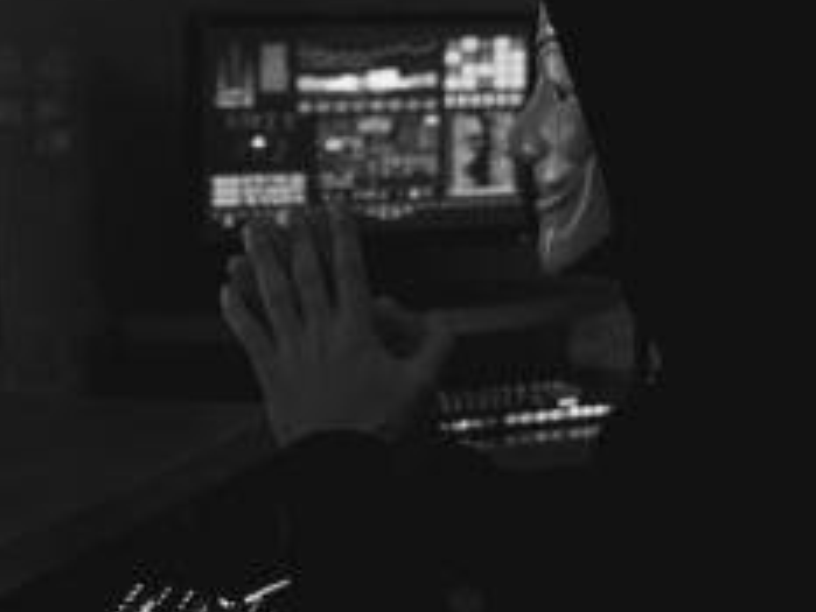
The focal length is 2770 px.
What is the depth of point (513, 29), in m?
4.23
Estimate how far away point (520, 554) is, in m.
2.38
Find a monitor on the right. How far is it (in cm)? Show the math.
Pixel: (362, 117)
Opposite edges: (201, 113), (513, 117)
Apparent span = √((513 - 201)² + (117 - 113)²) = 312 px
Real span ≈ 47.0 cm
Depth = focal length · real span / apparent span = 2770 · 47.0 / 312 = 417.3 cm
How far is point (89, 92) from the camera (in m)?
4.18
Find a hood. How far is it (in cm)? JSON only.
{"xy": [726, 78], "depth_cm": 239.0}
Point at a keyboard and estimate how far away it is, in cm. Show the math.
Pixel: (520, 414)
Opposite edges: (439, 414), (611, 410)
Apparent span = √((611 - 439)² + (414 - 410)²) = 172 px
Real span ≈ 24.2 cm
Depth = focal length · real span / apparent span = 2770 · 24.2 / 172 = 389.7 cm
